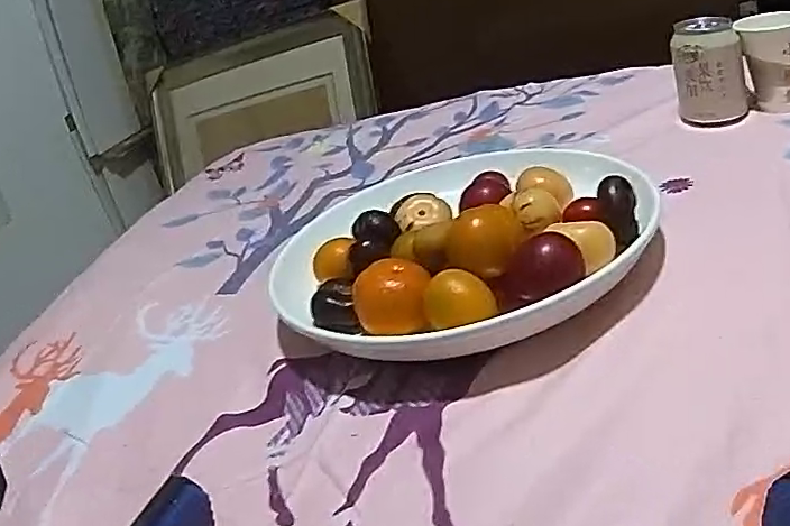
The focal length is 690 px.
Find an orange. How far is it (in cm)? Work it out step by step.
Location: (388, 289)
Opposite edges: (354, 296), (423, 296)
Span in pixels = 423 - 354 = 69 px
True span ~ 3.9 cm
Depth = focal length * true span / span in pixels = 690 * 3.9 / 69 = 39.0 cm
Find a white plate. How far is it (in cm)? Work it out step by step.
Location: (290, 285)
Opposite edges: (272, 298), (659, 214)
Span in pixels = sqrt((659 - 272)**2 + (298 - 214)**2) = 396 px
True span ~ 24.5 cm
Depth = focal length * true span / span in pixels = 690 * 24.5 / 396 = 42.7 cm
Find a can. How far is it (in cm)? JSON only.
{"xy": [707, 47], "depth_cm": 55.4}
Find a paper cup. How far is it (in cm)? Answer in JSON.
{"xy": [775, 42], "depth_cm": 54.6}
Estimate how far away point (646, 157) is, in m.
0.561
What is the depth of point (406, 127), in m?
0.769
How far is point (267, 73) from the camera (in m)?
1.543
